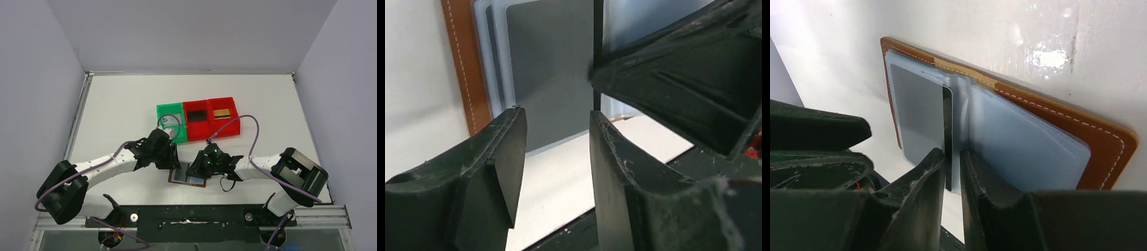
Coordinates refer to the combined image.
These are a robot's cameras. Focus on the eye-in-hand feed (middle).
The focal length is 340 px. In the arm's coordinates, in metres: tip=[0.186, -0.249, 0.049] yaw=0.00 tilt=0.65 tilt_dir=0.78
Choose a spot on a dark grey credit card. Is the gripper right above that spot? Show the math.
Dark grey credit card: at (550, 61)
Spot straight below the gripper: (527, 82)
Offset right in the picture ≈ 0.013 m
Offset up in the picture ≈ 0.010 m
Picture right, in the arm's axes = (cos(yaw), sin(yaw)) = (cos(0.00), sin(0.00)) = (1.000, 0.000)
Picture up, in the arm's axes = (-sin(yaw), cos(yaw)) = (0.000, 1.000)
Move = offset right · picture right + offset up · picture up = 0.013 · (1.000, 0.000) + 0.010 · (0.000, 1.000) = (0.013, 0.010) m
Target = tip + move = (0.186, -0.249) + (0.013, 0.010) = (0.199, -0.239) m
Length of the move = √(0.013² + 0.010²) = 0.016 m
Lined up (within 0.02 m)? 0.016 < 0.02, so yes
